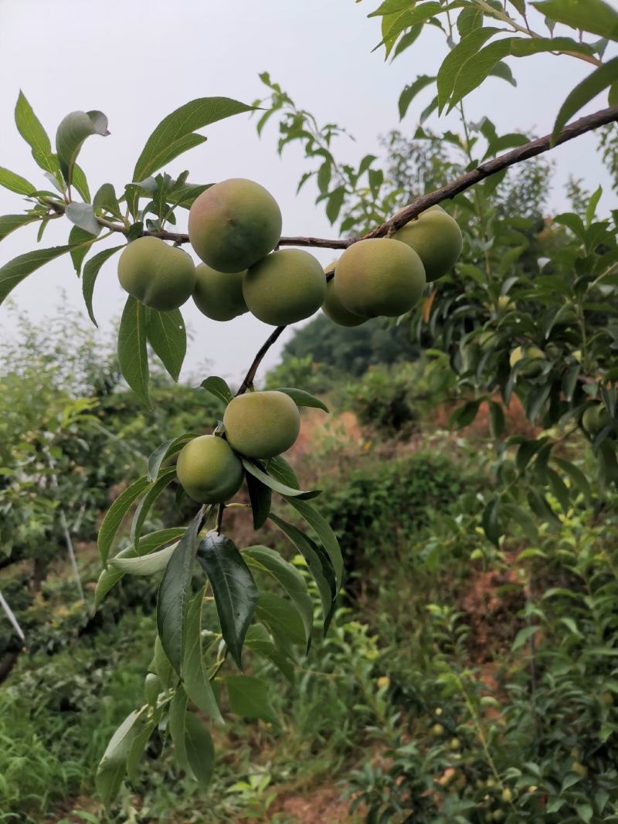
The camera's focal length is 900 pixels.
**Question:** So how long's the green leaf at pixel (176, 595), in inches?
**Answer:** 3

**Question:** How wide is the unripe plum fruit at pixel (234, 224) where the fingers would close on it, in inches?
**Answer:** 2

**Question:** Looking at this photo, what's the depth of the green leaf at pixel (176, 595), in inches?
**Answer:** 18

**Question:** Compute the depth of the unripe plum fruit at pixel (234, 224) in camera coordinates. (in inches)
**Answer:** 18

